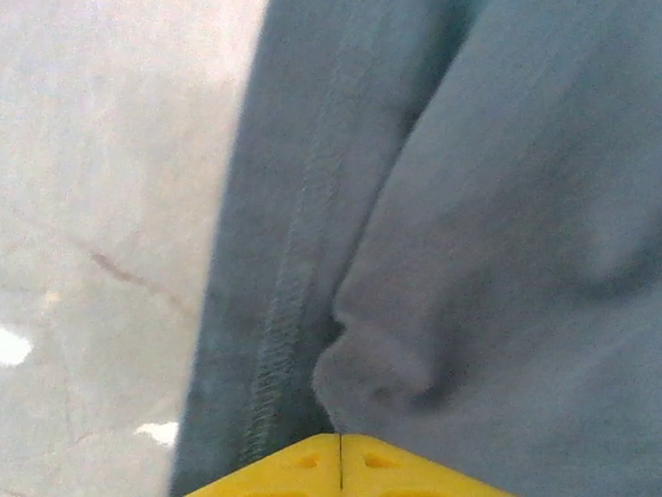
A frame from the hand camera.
[INFO] measured distance pixel <505, 438> to pixel <539, 384> (inches): 0.6
[INFO] measured distance pixel <412, 457> to pixel <474, 406> (inches): 1.9
[INFO] measured distance pixel <399, 84> to pixel <195, 457> (inches): 3.5
[INFO] pixel <399, 84> camera range (inches): 4.1
[INFO] camera-nearest of pixel <139, 128> and pixel <505, 438>: pixel <139, 128>
[INFO] sensor-to-pixel <195, 457> distance (inches): 4.3
